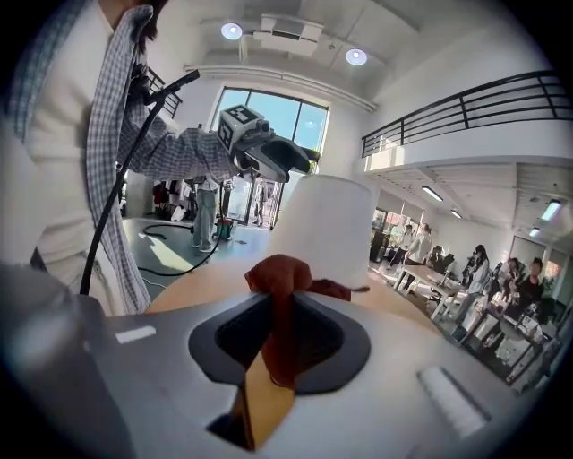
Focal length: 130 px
[request] How far away does the lamp at pixel x=327, y=224 sit from the point where this was shot? Give it in m.
[reply] 0.170 m.
[request] Compute the depth of the point at x=166, y=211 in camera coordinates. Give it in m.
[reply] 2.945 m.
[request] For this image, determine the depth of the cloth at pixel x=278, y=278. Give it in m.
[reply] 0.101 m.
[request] What distance is the point at x=327, y=220 from the camera at? Give it in m.
[reply] 0.171 m.
[request] Looking at this photo, what's the depth of the point at x=290, y=115? Give it in m.
[reply] 3.381 m.
